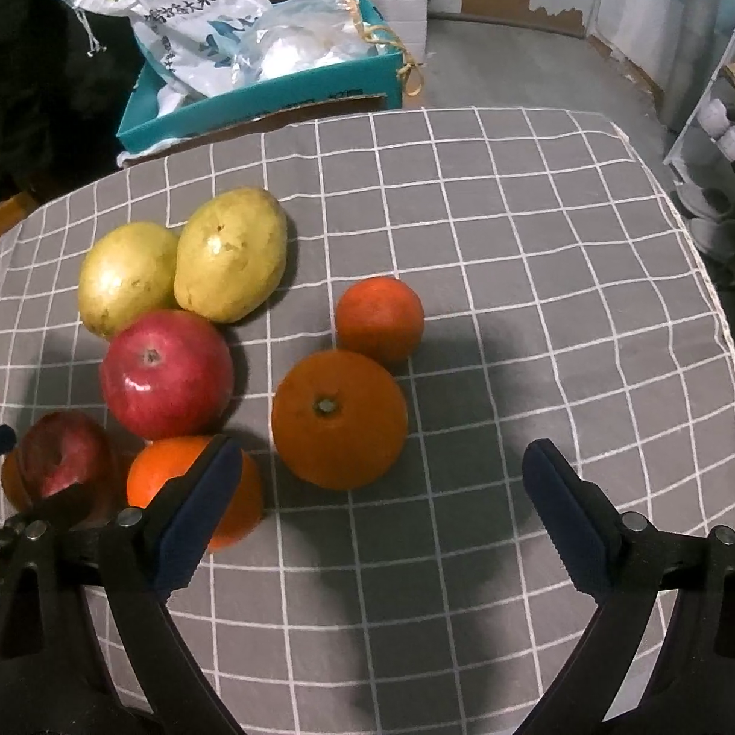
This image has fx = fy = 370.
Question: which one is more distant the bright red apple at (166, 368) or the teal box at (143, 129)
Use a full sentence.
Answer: Between the teal box at (143, 129) and the bright red apple at (166, 368), the one that lies farther from the camera is the teal box.

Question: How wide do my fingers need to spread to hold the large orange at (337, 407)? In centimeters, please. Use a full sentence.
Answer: Width-wise, the large orange at (337, 407) comes in at 6 centimetres.

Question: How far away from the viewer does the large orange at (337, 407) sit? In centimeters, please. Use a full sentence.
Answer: The large orange at (337, 407) has a depth from the camera of 14 centimetres.

